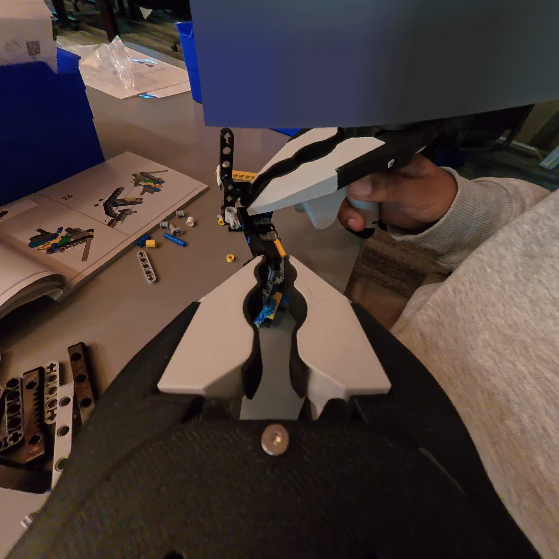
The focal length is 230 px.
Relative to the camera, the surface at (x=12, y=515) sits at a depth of 11 cm.
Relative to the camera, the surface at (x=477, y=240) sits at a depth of 24 cm.
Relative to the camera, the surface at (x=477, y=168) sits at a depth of 234 cm.
